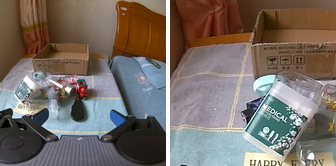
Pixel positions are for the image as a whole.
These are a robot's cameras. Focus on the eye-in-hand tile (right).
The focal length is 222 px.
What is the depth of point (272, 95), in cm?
27.2
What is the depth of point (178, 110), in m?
0.374
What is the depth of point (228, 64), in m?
0.476
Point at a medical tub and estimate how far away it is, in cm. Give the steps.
Position in the image: (281, 118)
Endpoints: (262, 100), (307, 126)
Size in the image = √((307 − 262)² + (126 − 100)²) = 52 px
Real size ≈ 6.3 cm
Depth = focal length × real size / size in the image = 222 × 6.3 / 52 = 26.9 cm
